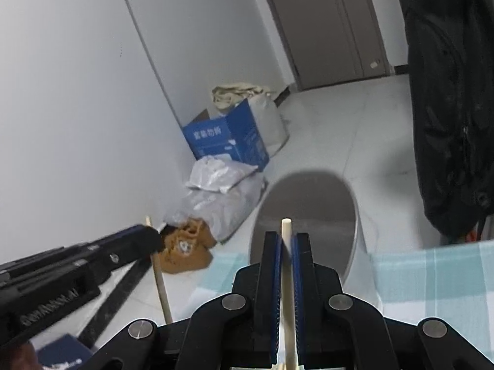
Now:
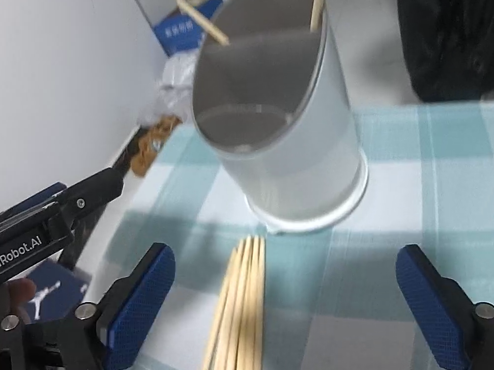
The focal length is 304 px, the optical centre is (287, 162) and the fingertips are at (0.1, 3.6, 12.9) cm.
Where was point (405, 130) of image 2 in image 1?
[415, 274]
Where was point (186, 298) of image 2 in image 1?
out of view
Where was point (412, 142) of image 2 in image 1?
[419, 284]
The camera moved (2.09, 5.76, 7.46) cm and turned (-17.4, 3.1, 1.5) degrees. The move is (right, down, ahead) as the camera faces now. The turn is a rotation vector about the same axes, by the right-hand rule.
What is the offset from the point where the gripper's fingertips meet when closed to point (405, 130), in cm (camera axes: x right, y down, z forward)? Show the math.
Match in image 1: (415, 274)
Lens distortion: too large to triangulate
Depth by eye ≈ 28.5 cm
Right of the camera ≈ 11.7 cm
Down from the camera ≈ -3.2 cm
Offset = (right, down, depth) - fingertips = (11.7, -3.2, 28.5) - (0.1, 3.6, 12.9) = (11.6, -6.8, 15.6) cm
If I closed now, would that point be between the fingertips? no
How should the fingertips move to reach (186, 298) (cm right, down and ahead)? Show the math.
Match in image 1: out of view, so can't triangulate
Depth by eye ≈ 23.4 cm
Right of the camera ≈ -8.8 cm
Down from the camera ≈ 11.7 cm
Offset = (right, down, depth) - fingertips = (-8.8, 11.7, 23.4) - (0.1, 3.6, 12.9) = (-8.9, 8.1, 10.5) cm
If I closed now, would that point be between the fingertips? no
